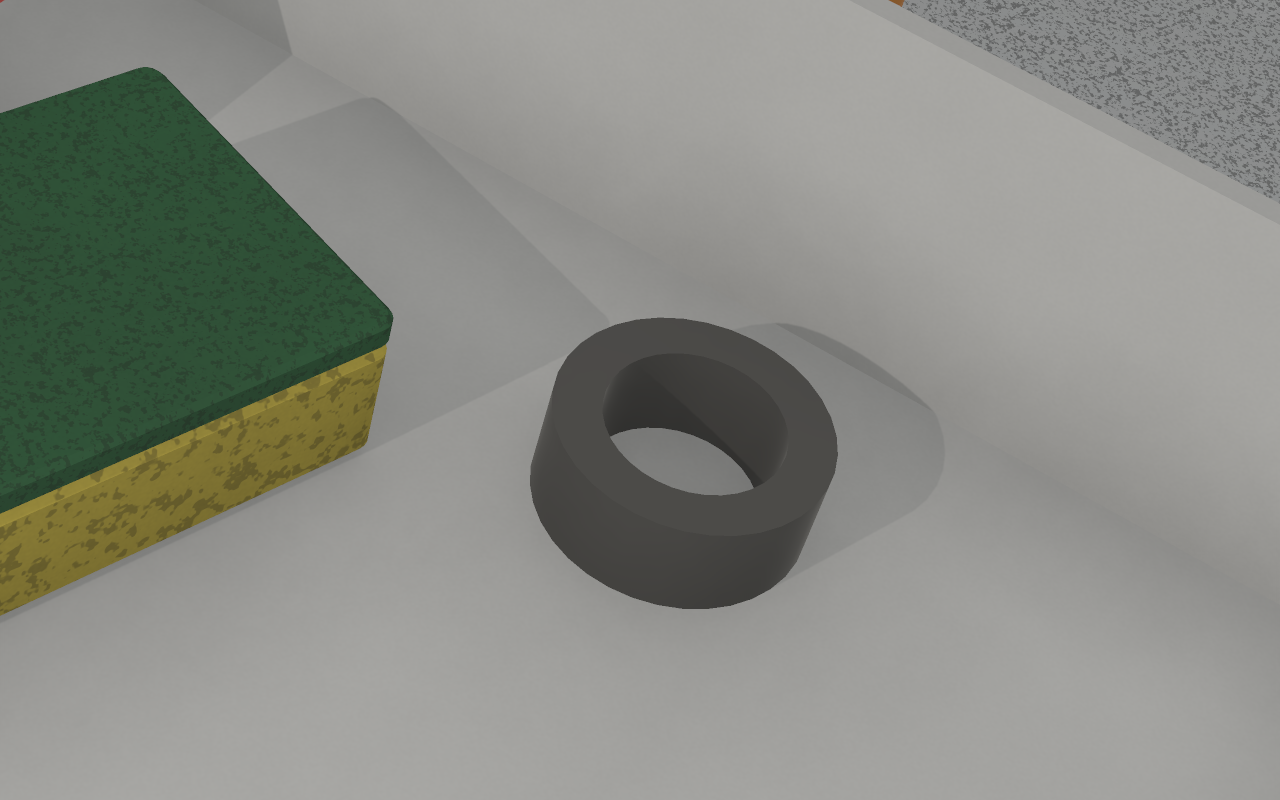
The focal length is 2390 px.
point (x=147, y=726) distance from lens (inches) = 14.0
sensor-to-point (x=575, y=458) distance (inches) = 15.2
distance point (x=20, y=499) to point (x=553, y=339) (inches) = 4.6
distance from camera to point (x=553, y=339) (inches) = 17.0
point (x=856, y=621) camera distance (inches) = 15.8
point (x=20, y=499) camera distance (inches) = 13.6
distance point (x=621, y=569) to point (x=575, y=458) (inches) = 0.8
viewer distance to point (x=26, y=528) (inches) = 13.8
